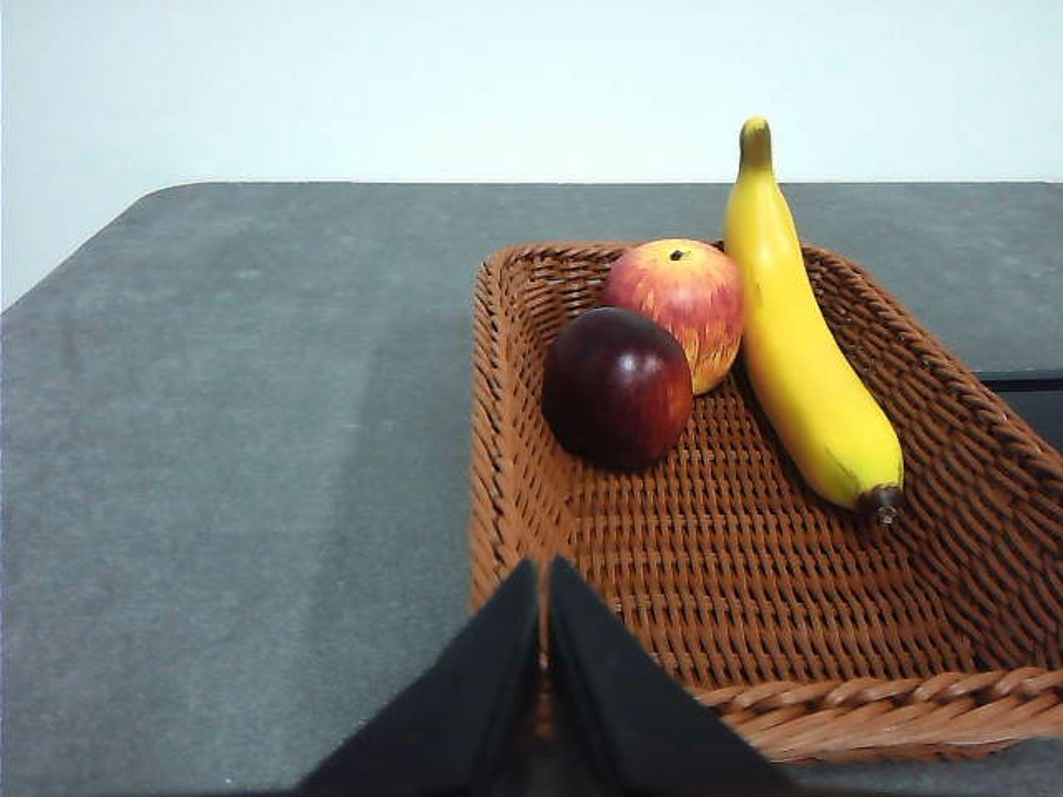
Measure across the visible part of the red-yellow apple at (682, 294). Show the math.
Physical span ≈ 6.9 cm
Edges: (635, 246), (737, 351)
Apparent span = √((737 − 635)² + (351 − 246)²) = 146 px
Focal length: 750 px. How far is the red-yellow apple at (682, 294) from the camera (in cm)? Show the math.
Distance = focal length × physical span ÷ apparent span = 750 × 6.9 ÷ 146 = 35.4 cm
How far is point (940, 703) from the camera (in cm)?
17.7
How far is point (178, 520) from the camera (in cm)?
30.5
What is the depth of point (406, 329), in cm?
44.8
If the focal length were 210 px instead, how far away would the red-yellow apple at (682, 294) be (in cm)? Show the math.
Distance = focal length × physical span ÷ apparent span = 210 × 6.9 ÷ 146 = 9.9 cm
